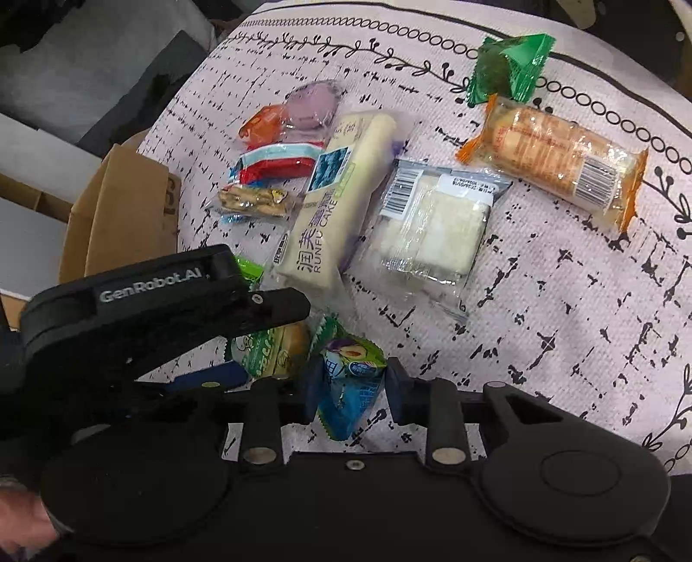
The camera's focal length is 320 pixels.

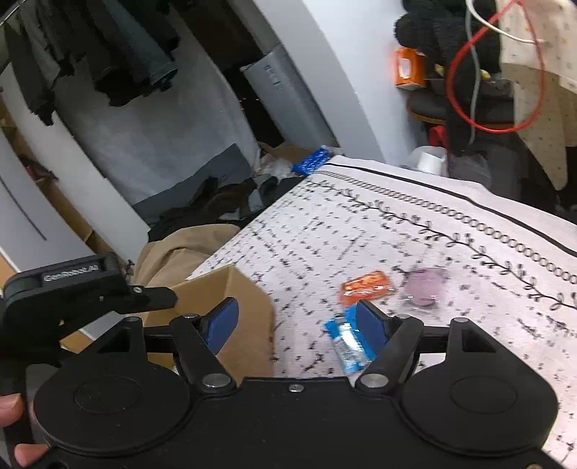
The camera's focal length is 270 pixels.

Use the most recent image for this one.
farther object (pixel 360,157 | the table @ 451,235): pixel 360,157
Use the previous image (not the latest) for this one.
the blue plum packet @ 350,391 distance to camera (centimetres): 13
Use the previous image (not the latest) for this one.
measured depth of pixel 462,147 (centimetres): 17
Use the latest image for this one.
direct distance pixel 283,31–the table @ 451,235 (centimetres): 82
